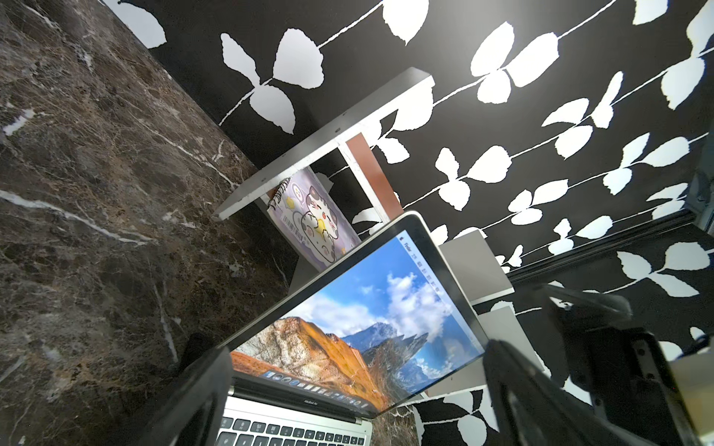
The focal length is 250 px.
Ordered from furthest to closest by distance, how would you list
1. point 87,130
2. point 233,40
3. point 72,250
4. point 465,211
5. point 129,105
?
point 465,211
point 233,40
point 129,105
point 87,130
point 72,250

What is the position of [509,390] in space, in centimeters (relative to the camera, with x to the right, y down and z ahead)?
(4.9, 5.0, 7.7)

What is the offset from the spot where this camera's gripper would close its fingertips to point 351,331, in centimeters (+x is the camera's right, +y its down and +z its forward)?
(0.1, 6.4, 17.2)

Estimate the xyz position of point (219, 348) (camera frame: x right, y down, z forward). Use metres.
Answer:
(-0.047, 0.044, 0.090)

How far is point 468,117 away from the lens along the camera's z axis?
0.55 m

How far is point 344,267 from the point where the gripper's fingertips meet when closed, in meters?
0.13

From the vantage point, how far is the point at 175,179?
369 mm

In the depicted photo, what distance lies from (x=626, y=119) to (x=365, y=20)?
62.0 cm

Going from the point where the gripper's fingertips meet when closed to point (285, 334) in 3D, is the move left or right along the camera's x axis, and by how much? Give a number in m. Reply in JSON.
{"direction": "left", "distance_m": 0.064}

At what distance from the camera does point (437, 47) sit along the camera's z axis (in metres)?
0.47

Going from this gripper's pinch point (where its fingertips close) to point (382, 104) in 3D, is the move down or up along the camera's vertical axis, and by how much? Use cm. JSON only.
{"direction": "up", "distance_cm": 16.8}

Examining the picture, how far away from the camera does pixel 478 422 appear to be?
719 mm

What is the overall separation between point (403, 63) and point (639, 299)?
877 millimetres

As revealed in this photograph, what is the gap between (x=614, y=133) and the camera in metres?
0.58

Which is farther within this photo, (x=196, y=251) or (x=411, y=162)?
(x=411, y=162)

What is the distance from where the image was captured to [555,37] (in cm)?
46.1

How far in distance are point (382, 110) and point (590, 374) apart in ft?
1.02

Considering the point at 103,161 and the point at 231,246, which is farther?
the point at 231,246

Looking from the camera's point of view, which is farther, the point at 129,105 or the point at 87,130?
the point at 129,105

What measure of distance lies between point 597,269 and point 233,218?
1.05 metres

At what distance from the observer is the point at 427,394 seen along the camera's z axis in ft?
1.84

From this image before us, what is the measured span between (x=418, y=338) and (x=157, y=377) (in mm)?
282

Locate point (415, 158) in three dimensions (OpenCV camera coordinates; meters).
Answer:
(0.157, -0.131, 0.607)

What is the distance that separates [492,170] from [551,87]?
0.19m

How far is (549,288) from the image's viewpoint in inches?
10.70

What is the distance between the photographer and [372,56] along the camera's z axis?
47.3cm

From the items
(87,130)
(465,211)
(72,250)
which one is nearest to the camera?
(72,250)
